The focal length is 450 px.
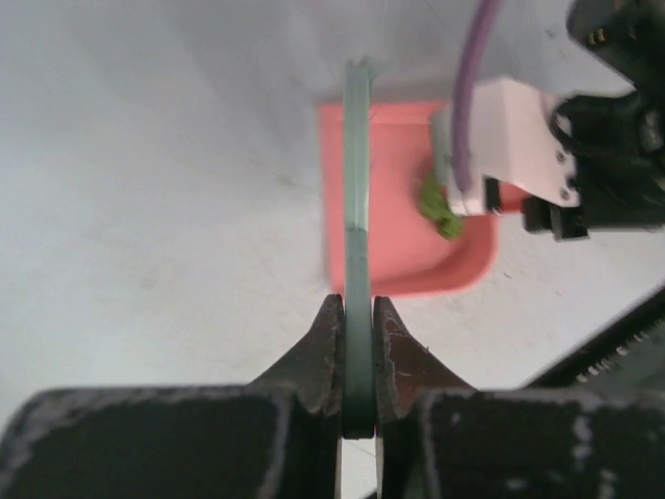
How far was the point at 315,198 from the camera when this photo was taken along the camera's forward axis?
338 mm

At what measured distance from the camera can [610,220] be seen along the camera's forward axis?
228 mm

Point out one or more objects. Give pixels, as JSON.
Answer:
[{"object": "brush", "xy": [355, 199]}]

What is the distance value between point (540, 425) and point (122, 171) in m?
0.34

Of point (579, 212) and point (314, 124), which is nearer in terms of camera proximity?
point (579, 212)

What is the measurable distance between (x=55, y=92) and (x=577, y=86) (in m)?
0.38

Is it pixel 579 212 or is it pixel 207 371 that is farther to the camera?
pixel 207 371

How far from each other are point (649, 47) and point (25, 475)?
0.19 meters

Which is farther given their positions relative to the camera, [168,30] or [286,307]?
[286,307]

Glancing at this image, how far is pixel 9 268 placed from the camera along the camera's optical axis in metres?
0.33

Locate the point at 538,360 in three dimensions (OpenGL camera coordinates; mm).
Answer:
(188, -101, -389)

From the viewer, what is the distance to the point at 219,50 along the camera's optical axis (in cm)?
31.2

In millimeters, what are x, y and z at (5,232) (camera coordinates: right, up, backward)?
(-220, 11, -320)

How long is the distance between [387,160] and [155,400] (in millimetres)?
318

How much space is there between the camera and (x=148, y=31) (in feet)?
1.00

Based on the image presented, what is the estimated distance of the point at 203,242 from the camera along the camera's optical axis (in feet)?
1.10

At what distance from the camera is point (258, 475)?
0.03 m

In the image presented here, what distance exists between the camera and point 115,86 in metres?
0.31
